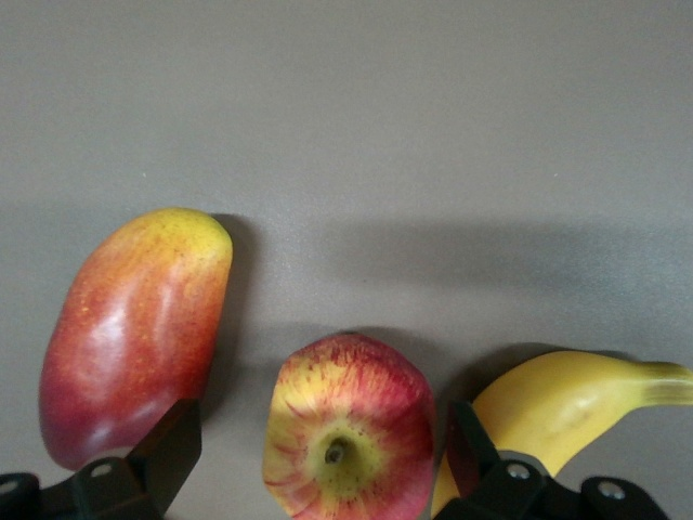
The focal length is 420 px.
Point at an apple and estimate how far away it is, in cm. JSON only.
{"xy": [348, 455], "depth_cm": 14.7}
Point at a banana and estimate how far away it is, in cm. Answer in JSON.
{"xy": [559, 400], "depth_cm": 16.6}
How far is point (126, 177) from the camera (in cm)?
21.3
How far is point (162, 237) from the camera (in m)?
0.17
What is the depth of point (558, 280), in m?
0.20
